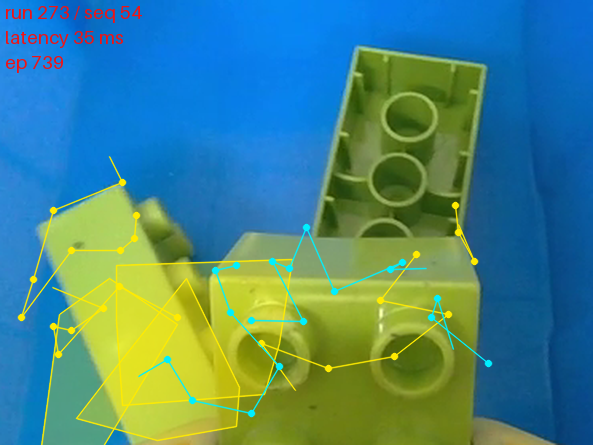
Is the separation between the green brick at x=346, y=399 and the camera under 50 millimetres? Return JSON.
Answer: {"estimate": false}
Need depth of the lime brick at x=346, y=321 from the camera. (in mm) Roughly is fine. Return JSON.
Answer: {"estimate_mm": 72}
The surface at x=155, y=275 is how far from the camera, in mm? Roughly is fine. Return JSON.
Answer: {"estimate_mm": 126}
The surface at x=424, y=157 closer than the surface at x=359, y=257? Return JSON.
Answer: {"estimate": false}
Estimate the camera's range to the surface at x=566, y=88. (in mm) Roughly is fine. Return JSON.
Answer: {"estimate_mm": 133}
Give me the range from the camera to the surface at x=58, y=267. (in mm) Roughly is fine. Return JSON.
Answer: {"estimate_mm": 130}
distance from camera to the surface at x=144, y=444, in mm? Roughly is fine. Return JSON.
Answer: {"estimate_mm": 83}
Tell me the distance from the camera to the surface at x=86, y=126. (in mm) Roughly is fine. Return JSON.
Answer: {"estimate_mm": 178}
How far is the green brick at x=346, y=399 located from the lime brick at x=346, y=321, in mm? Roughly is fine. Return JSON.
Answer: {"estimate_mm": 10}
